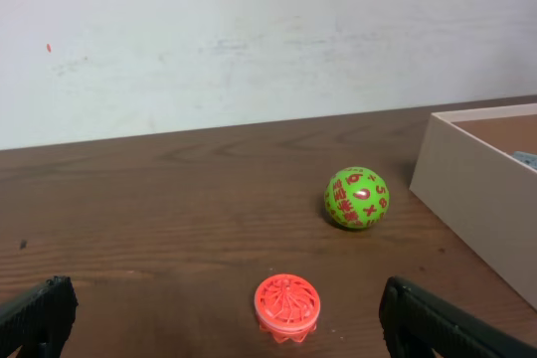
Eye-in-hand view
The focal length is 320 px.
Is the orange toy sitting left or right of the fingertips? Right!
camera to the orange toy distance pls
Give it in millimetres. Around 260 millimetres.
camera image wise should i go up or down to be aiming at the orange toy It's down.
